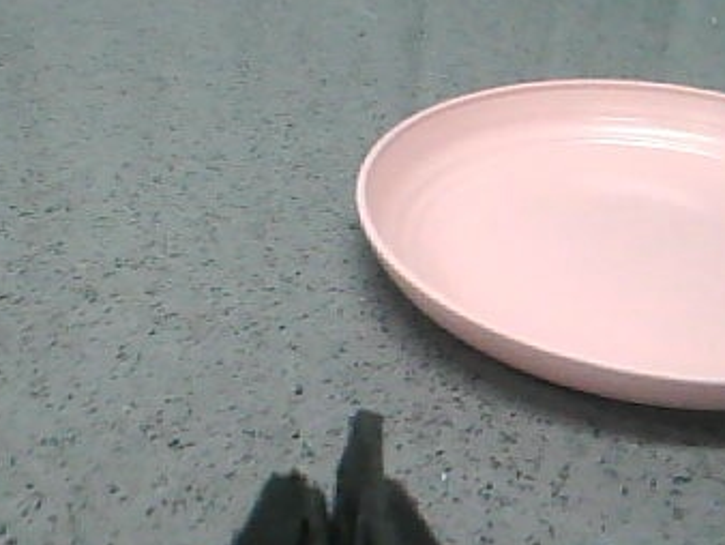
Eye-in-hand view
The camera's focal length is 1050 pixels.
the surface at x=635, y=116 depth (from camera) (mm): 430
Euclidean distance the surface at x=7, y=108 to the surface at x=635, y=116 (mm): 272
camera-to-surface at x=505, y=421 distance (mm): 297
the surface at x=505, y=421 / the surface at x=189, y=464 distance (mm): 89
